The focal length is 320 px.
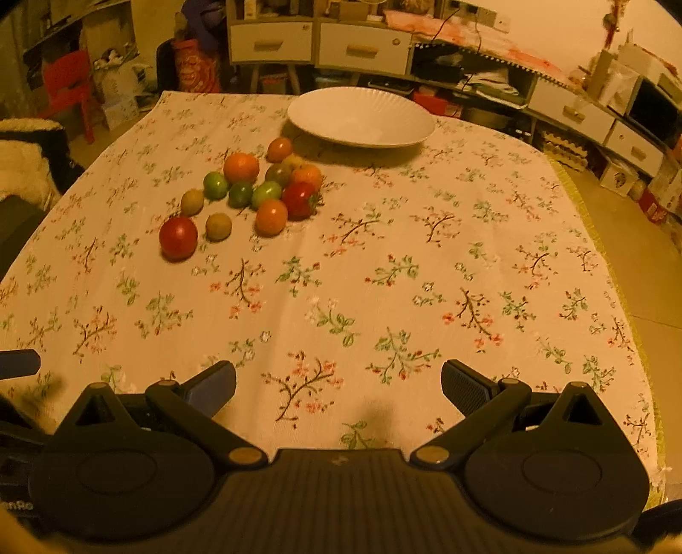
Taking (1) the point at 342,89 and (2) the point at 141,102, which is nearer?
(1) the point at 342,89

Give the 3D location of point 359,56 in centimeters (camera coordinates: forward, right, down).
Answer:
(100.8, 8.2, -92.8)

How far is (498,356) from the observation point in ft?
0.750

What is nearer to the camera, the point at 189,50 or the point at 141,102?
the point at 189,50

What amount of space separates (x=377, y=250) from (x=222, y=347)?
16.0cm

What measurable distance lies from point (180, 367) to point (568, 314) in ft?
1.167

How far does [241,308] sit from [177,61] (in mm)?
1539

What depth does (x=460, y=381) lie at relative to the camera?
112mm

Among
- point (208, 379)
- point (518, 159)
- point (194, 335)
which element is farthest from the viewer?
point (518, 159)

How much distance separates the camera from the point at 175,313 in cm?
24.1

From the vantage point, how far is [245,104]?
47.4 cm

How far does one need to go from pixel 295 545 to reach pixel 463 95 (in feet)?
4.728

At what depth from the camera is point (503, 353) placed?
230 mm

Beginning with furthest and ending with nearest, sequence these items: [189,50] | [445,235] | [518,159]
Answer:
1. [189,50]
2. [518,159]
3. [445,235]

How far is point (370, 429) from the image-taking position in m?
0.195

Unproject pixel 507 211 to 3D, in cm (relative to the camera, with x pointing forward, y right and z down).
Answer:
(34.0, 20.7, -9.5)

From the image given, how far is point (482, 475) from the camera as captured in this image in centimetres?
4.7

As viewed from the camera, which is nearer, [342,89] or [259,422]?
[259,422]

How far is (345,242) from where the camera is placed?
0.296m

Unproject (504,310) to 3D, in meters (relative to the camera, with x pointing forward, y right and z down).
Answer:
(0.256, 0.149, 0.018)

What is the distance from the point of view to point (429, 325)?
9.61 inches

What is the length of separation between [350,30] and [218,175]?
42.48 inches

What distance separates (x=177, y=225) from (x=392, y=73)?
46.88 inches
